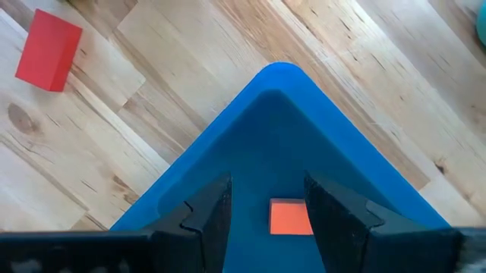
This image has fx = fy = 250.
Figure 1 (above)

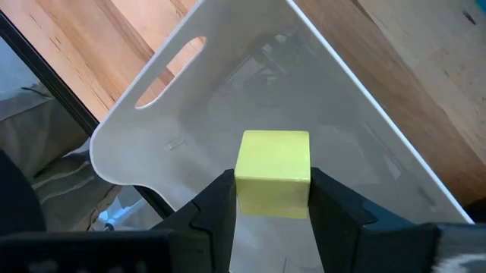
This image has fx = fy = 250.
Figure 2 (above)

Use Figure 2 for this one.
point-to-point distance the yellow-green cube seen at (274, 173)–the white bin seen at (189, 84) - 137 millimetres.
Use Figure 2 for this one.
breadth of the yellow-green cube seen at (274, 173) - 30 millimetres.
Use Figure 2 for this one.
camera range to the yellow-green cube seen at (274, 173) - 97 millimetres.
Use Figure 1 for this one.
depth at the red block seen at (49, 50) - 205 millimetres.
